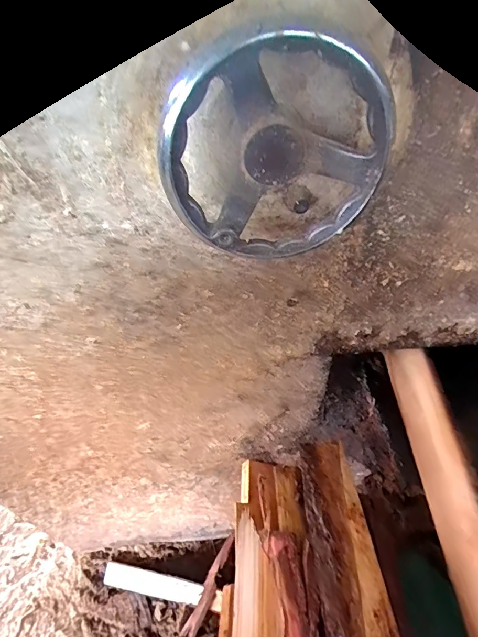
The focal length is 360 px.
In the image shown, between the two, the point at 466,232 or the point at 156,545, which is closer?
the point at 466,232

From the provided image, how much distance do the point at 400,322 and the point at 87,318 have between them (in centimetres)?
38.9

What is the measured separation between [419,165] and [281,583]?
41.4 cm

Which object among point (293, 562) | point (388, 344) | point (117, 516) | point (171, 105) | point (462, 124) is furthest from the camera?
point (117, 516)

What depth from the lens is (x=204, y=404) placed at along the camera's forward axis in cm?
57.4

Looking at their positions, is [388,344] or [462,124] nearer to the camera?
[462,124]

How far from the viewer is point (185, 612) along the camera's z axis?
1.010 meters

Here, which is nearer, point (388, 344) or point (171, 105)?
point (171, 105)

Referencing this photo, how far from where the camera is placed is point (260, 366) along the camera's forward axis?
0.511 m

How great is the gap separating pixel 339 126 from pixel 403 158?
67 mm

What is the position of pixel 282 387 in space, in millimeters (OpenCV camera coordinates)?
(66, 105, 553)

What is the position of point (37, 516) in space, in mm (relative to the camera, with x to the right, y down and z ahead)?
(-469, 462, 843)

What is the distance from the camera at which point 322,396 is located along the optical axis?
1.901 ft

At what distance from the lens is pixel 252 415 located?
0.609 metres

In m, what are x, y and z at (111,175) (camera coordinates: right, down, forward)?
(-0.111, -0.125, 0.315)

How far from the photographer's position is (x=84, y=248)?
0.360 meters

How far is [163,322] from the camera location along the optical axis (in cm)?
44.2

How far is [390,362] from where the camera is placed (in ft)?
1.881

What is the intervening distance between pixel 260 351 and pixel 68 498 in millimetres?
611

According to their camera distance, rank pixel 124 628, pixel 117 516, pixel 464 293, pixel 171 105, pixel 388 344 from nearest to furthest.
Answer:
pixel 171 105 → pixel 464 293 → pixel 388 344 → pixel 117 516 → pixel 124 628

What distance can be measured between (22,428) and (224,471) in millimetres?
406

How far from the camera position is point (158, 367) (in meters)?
0.499

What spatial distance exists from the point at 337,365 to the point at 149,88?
454 millimetres
